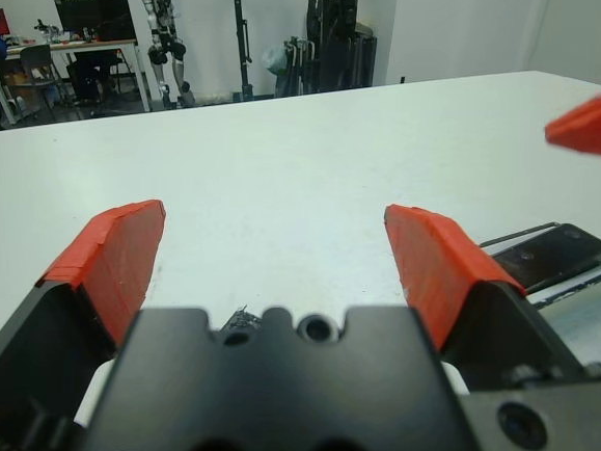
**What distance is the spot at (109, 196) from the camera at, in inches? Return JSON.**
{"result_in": 11.2}

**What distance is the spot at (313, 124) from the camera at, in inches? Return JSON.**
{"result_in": 18.9}

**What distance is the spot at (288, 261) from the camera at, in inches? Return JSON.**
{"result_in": 8.5}

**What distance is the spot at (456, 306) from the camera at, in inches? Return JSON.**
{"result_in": 3.3}

